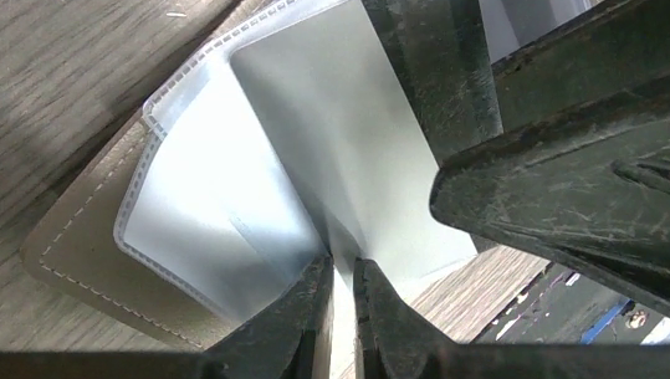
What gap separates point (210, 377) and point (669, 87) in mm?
83

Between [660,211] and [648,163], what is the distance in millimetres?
11

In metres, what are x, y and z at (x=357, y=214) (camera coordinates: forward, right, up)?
(0.141, 0.006, -0.007)

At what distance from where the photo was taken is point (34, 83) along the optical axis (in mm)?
103

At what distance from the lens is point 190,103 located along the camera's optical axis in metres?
0.112

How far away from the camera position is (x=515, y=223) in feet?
0.343

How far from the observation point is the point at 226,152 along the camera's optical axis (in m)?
0.119

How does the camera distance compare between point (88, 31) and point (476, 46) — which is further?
point (476, 46)

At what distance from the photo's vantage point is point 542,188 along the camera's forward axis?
0.320ft

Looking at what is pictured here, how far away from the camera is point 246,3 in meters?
0.116

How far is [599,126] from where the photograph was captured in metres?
0.088

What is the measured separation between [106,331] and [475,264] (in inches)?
4.80

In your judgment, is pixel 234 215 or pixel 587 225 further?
pixel 234 215

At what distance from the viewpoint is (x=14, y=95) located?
0.102 meters

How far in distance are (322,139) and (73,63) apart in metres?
0.054

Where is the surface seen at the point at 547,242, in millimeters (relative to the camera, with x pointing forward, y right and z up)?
(105, 42, -11)

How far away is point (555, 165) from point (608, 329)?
0.647 feet

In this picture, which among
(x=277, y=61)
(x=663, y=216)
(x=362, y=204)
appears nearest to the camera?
(x=663, y=216)

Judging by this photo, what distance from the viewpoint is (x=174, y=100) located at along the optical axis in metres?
0.111

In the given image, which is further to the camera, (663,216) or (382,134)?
(382,134)

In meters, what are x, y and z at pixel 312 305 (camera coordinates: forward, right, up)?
(0.105, -0.004, -0.023)

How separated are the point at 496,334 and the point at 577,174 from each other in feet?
0.447

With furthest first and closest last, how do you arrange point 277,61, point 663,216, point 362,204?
point 362,204
point 277,61
point 663,216
